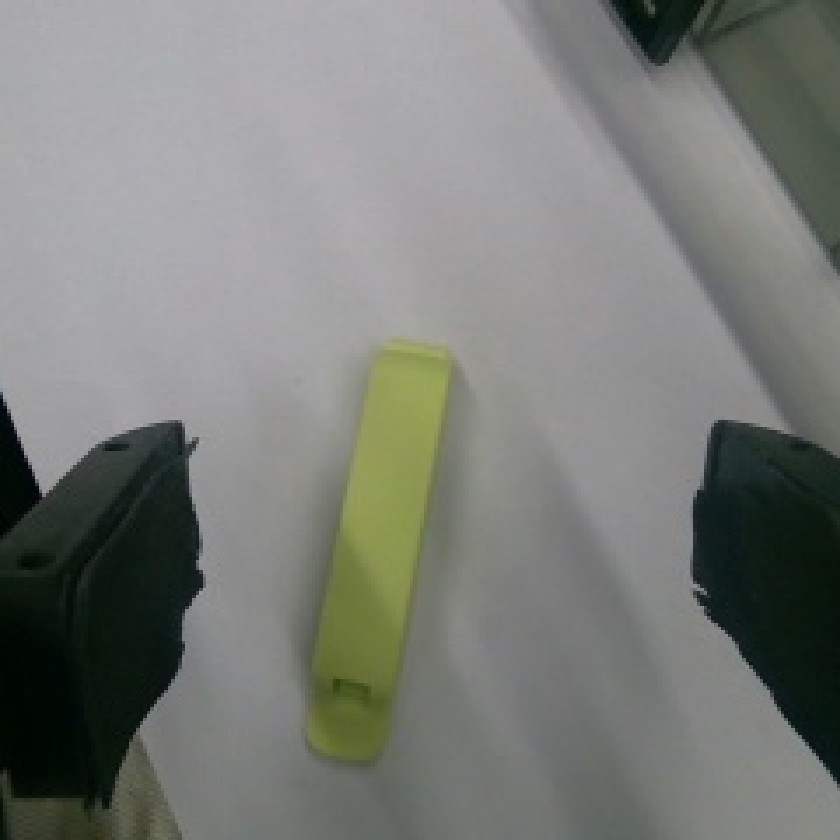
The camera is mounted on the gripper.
length the yellow-green clip at column 383, row 544 please
Roughly is fine. Say it as you would aloud.
seven centimetres
